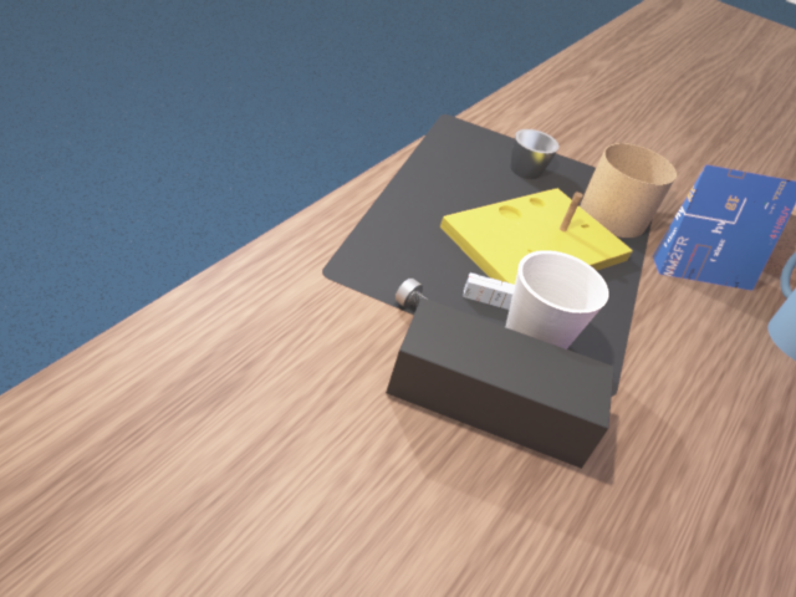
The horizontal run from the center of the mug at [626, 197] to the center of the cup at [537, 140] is 14 centimetres.
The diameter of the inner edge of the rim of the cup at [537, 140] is 5 centimetres.
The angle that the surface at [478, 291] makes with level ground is 89°.
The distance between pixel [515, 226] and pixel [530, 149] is 14 centimetres.
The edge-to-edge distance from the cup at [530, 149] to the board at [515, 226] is 4 centimetres.
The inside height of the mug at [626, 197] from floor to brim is 8 centimetres.
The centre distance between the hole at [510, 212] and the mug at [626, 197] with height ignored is 16 centimetres.
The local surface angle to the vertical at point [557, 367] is 90°.
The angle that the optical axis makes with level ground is 41°.
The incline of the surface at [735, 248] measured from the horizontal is 76°.
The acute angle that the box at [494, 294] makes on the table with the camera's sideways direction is 10°.
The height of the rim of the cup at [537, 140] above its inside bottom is 5 centimetres.
